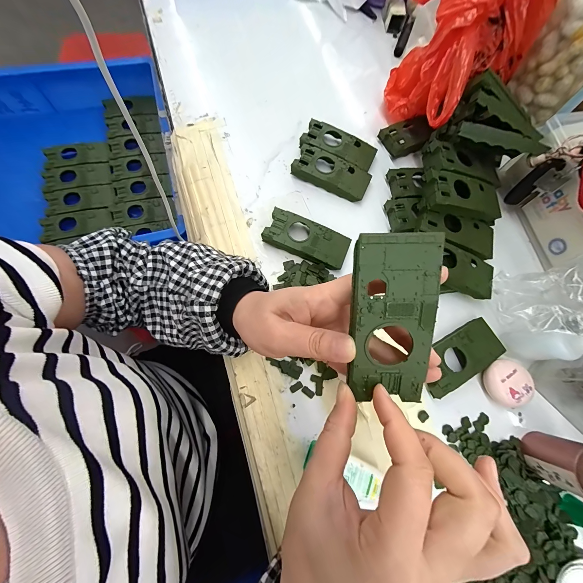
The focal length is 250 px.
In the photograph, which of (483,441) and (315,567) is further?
(483,441)

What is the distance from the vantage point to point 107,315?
273 millimetres

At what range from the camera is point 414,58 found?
1.145 ft

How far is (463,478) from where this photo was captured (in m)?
0.116

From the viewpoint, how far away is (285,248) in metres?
0.306

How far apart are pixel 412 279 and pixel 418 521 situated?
11.0 centimetres

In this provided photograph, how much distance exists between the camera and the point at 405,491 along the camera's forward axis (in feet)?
0.367

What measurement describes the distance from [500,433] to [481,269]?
0.601ft

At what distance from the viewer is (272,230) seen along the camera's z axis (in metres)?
0.306

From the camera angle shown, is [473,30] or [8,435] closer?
[8,435]

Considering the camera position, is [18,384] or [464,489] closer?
[464,489]

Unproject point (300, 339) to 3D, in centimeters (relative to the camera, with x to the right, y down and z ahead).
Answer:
(0.6, 3.2, 16.5)

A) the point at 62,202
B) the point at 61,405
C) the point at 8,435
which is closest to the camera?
the point at 8,435

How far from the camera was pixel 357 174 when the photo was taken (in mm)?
343

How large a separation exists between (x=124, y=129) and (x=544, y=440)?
0.755 metres

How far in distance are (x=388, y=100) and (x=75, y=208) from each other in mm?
522

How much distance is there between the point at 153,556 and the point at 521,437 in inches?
14.35

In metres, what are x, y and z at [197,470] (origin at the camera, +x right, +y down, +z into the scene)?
(-0.116, 0.222, 0.309)

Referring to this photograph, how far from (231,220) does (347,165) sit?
0.176 m

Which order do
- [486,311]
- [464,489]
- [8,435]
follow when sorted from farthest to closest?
[486,311]
[8,435]
[464,489]

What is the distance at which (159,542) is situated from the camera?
19.3cm

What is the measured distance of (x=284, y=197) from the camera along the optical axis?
0.343 metres

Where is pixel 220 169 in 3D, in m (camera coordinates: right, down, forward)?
(-0.098, -0.171, 0.349)
